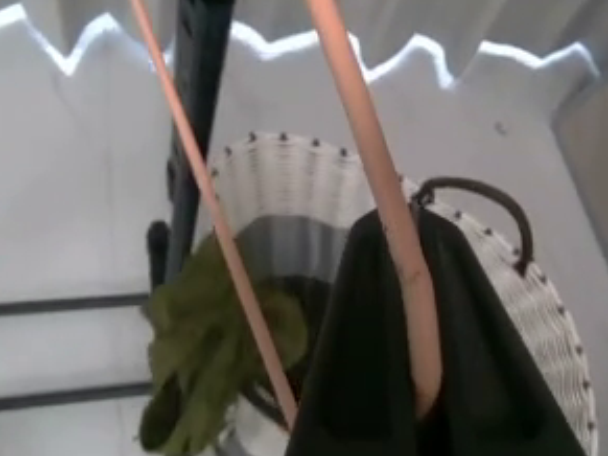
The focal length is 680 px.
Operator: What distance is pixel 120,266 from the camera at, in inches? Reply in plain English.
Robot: The distance between the lens and pixel 120,266 is 43.8 inches.
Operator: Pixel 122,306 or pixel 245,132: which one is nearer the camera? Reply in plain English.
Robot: In the depth comparison of pixel 122,306 and pixel 245,132, the closer one is pixel 122,306.
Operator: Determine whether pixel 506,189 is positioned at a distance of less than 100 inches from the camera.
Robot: Yes
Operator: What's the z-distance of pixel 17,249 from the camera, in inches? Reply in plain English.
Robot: From the viewpoint of this photo, pixel 17,249 is 42.9 inches away.
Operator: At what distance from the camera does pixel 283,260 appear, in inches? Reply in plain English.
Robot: The z-distance from the camera to pixel 283,260 is 38.1 inches.
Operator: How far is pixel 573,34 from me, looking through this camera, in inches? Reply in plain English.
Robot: Along the camera's viewing axis, pixel 573,34 is 57.3 inches out.
